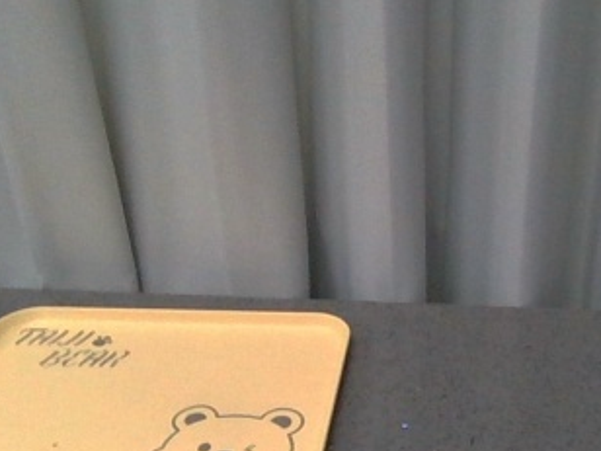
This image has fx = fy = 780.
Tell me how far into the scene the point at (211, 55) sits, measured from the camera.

63.8 centimetres

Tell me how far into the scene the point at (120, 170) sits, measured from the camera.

73.3 centimetres

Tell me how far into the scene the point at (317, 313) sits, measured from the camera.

68.5 centimetres

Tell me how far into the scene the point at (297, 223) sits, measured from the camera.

71.9 centimetres

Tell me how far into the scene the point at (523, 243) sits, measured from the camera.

67.1 centimetres

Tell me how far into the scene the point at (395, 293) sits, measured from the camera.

71.8 centimetres

